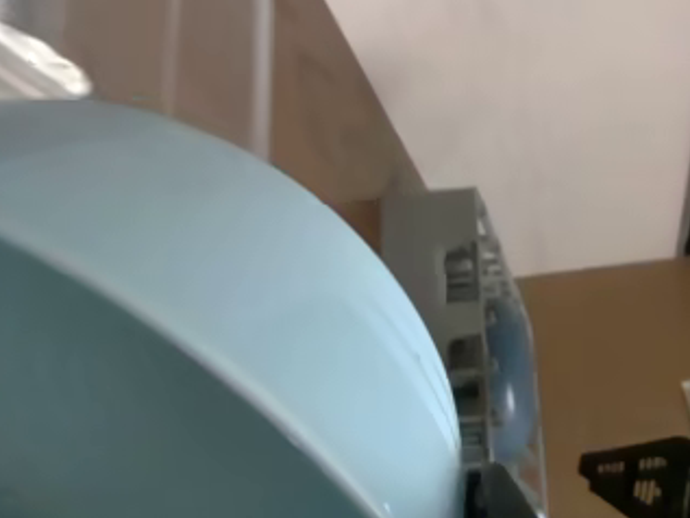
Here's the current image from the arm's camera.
(1) Tell me the distance from the camera to the spot at pixel (510, 349). In inches, please. Format: JSON
Solution: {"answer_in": 31.8}
(2) Tell me the distance from the camera to the spot at pixel (29, 7). In inches, please. Format: JSON
Solution: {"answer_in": 11.7}
(3) Tell me the distance from the camera to the spot at pixel (414, 55). In inches, please. Format: JSON
Solution: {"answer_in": 27.8}
(4) Tell me the distance from the camera to the spot at pixel (442, 166). In inches, please. Format: JSON
Solution: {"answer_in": 35.4}
(5) Tell me the distance from the camera to the spot at pixel (484, 16). In inches, please. Format: JSON
Solution: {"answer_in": 25.6}
(6) Tell me the distance from the camera to the spot at pixel (471, 286). In inches, please. Format: JSON
Solution: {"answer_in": 26.6}
